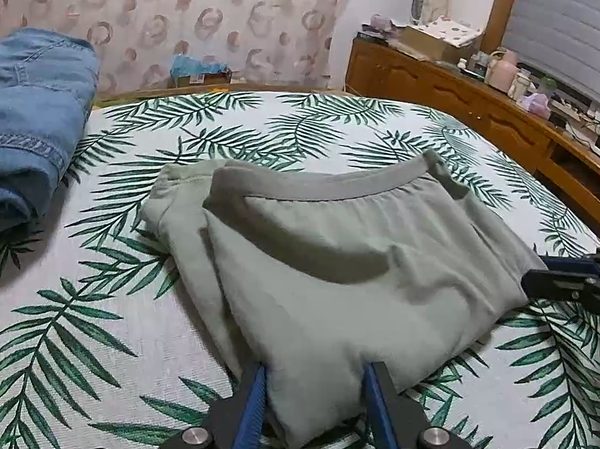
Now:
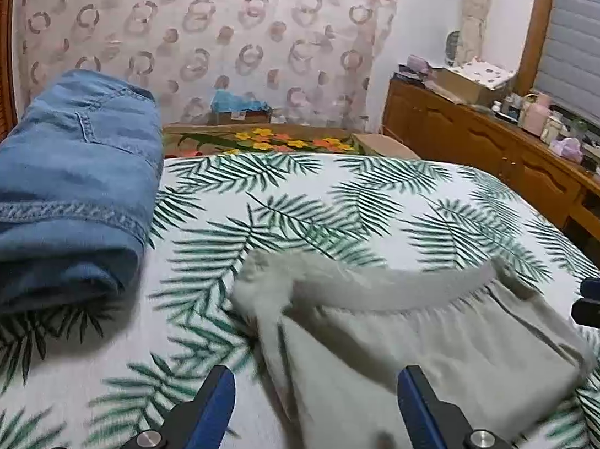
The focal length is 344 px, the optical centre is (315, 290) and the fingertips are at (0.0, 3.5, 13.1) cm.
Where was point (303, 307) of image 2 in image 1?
[225, 199]
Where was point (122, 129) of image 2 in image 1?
[56, 74]
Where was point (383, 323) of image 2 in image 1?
[314, 210]
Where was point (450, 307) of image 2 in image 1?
[389, 195]
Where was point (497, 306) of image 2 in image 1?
[441, 194]
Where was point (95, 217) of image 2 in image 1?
[11, 144]
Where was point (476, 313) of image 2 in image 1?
[419, 201]
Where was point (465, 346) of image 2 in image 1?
[412, 232]
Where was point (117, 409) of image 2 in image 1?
[21, 336]
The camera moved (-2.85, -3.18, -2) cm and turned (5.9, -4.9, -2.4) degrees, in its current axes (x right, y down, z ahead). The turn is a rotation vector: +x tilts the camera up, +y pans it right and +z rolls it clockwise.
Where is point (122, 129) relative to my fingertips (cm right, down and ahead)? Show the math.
In image 1: (56, 74)
Lens distortion: too large to triangulate
Depth by eye ≈ 23.2 cm
Right of the camera ≈ -16.3 cm
Down from the camera ≈ -13.6 cm
Offset = (right, down, depth) - fingertips = (-16.3, -13.6, 23.2) - (0.0, 3.5, 13.1) = (-16.3, -17.1, 10.1) cm
If I closed now, would that point be between the fingertips? no
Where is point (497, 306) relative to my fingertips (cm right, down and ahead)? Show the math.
In image 1: (441, 194)
Lens distortion: too large to triangulate
Depth by eye ≈ 21.7 cm
Right of the camera ≈ 12.8 cm
Down from the camera ≈ 1.1 cm
Offset = (right, down, depth) - fingertips = (12.8, 1.1, 21.7) - (0.0, 3.5, 13.1) = (12.8, -2.4, 8.6) cm
If I closed now, would that point be between the fingertips? no
